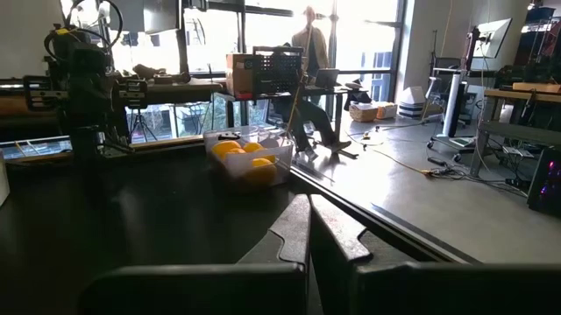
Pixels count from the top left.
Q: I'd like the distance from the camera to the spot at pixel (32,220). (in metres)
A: approx. 0.43 m
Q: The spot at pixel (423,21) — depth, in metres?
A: approx. 4.66 m
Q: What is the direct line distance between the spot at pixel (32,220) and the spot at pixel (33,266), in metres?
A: approx. 0.13 m
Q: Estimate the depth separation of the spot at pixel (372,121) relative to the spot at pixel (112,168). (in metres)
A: approx. 4.33 m
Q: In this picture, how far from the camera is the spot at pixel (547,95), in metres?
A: approx. 2.09 m
